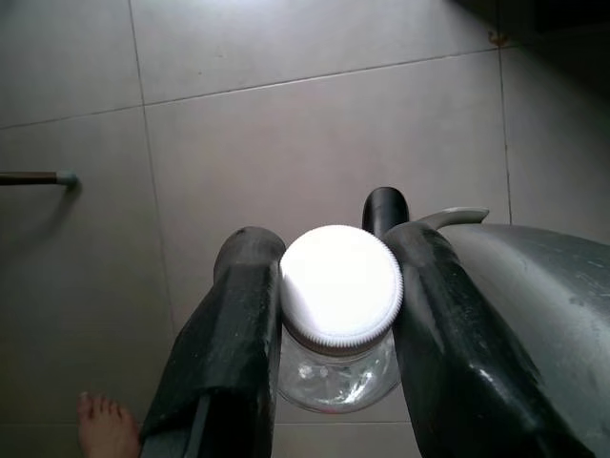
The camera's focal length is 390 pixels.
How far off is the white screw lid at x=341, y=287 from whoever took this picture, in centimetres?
Estimated at 8.1 centimetres.
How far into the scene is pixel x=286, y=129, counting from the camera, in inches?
25.0 inches from the camera.
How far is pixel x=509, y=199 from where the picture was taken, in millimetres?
About 594 millimetres.
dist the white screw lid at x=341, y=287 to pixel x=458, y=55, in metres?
About 0.619 metres, straight-line.
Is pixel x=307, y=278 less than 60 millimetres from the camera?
No
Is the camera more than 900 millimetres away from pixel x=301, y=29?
No
